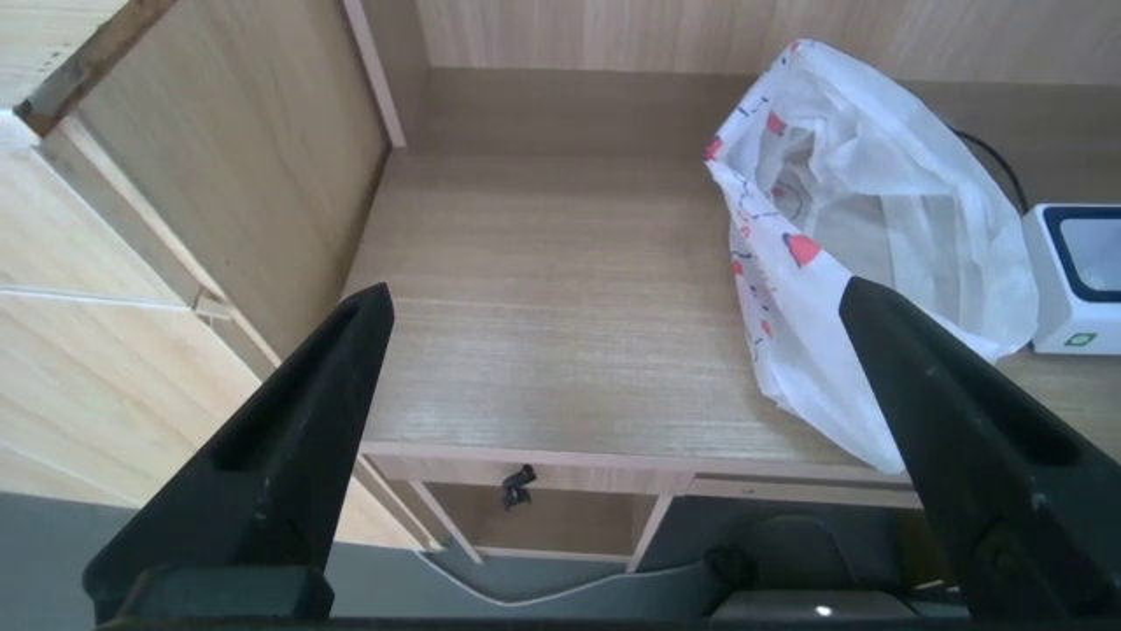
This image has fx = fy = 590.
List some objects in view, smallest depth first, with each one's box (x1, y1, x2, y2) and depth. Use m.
1. small black object: [839, 279, 1121, 620]; 0.077 m
2. wooden cabinet: [0, 0, 1121, 570]; 0.343 m
3. white electronic device: [1023, 203, 1121, 354]; 0.442 m
4. small black object: [503, 464, 536, 510]; 0.470 m
5. white plastic bag: [706, 40, 1039, 473]; 0.543 m

